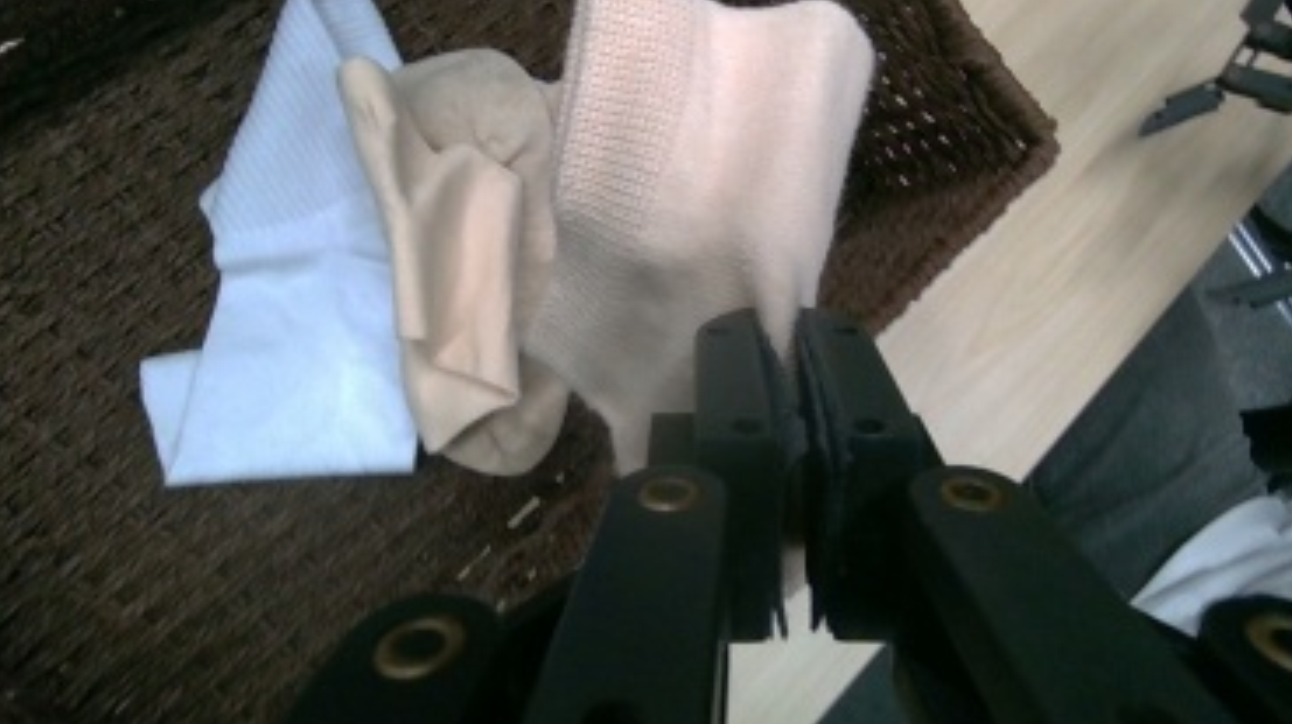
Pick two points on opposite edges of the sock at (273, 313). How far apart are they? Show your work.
Actual size ~ 14.6 cm
Endpoints: (262, 71), (281, 476)
Apparent size = sqrt((281 - 262)**2 + (476 - 71)**2) = 405 px
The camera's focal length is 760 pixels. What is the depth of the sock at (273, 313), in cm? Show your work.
Depth = focal length * actual size / apparent size = 760 * 14.6 / 405 = 27.4 cm
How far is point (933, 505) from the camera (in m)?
0.071
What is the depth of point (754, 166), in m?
0.119
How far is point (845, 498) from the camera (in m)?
0.079
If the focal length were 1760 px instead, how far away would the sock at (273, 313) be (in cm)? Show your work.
Depth = focal length * actual size / apparent size = 1760 * 14.6 / 405 = 63.4 cm
